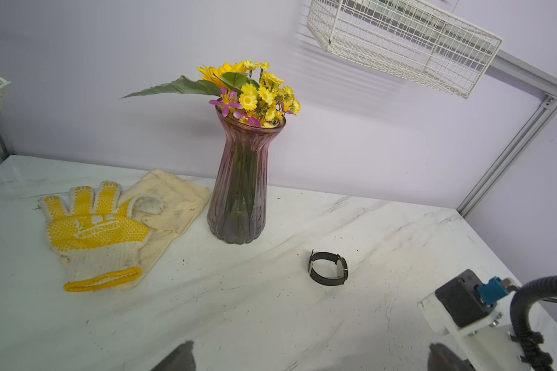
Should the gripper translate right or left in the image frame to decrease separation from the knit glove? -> left
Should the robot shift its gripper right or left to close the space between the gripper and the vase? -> left
